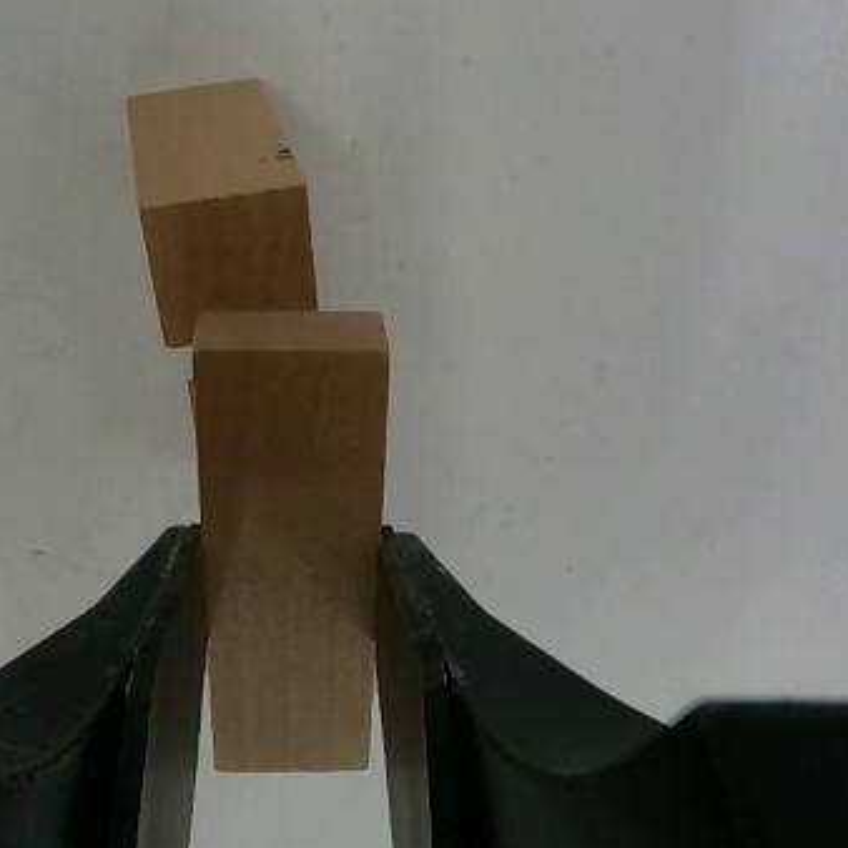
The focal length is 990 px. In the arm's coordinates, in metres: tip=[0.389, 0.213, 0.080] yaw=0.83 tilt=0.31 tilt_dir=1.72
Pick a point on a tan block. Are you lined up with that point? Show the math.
Tan block: at (292, 420)
Going straight down, the gripper lands at: (290, 550)
Error right in the image ≈ -0.001 m
Error up in the image ≈ 0.029 m
Image right, in the arm's axes = (cos(yaw), sin(yaw)) = (cos(0.83), sin(0.83)) = (0.675, 0.738)
Image up, in the arm's axes = (-sin(yaw), cos(yaw)) = (-0.738, 0.675)
Move = error right · image right + error up · image up = -0.001 · (0.675, 0.738) + 0.029 · (-0.738, 0.675) = (-0.022, 0.019) m
New position = tip + move = (0.389, 0.213) + (-0.022, 0.019) = (0.367, 0.232) m
Distance to move = √((-0.022)² + 0.019²) = 0.029 m
Lined up (within 0.02 m)? 0.029 ≥ 0.02, so no
